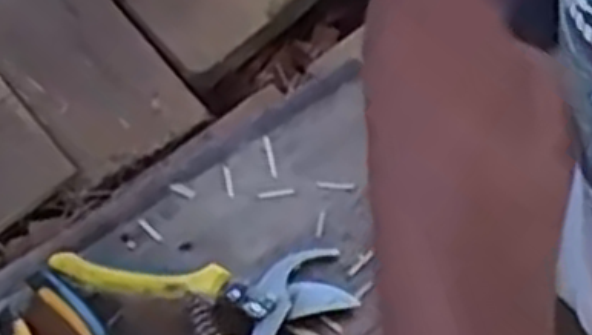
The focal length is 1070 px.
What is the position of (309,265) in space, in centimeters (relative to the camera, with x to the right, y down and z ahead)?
(0.8, 6.2, 68.6)

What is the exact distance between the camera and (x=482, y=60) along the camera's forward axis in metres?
0.37

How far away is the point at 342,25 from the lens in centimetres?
189.9

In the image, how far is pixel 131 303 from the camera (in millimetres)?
675

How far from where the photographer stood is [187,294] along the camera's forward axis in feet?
2.18

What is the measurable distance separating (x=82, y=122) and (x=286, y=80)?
34.0cm

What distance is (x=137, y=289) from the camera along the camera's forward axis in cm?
66.5

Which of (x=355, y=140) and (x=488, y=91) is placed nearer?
(x=488, y=91)

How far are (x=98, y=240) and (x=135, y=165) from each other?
37.72 inches

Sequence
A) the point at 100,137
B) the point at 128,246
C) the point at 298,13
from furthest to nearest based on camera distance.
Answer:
the point at 298,13 → the point at 100,137 → the point at 128,246

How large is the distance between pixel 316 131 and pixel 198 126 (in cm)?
94.0

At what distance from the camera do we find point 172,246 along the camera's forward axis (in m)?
0.69

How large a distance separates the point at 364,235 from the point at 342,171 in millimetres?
49

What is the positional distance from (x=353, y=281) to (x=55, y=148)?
105.0 cm

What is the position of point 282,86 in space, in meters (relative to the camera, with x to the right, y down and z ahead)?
(-0.021, -0.133, 1.781)

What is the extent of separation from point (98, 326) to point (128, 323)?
2.6cm

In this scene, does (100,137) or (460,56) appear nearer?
(460,56)

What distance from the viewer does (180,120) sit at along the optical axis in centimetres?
168.3

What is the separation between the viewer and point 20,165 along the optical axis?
159.8 cm

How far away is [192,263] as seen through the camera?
0.69 m

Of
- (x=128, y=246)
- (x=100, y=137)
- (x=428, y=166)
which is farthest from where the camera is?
(x=100, y=137)

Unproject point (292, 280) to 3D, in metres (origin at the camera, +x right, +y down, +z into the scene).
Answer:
(-0.002, 0.071, 0.676)

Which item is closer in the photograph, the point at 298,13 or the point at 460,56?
the point at 460,56
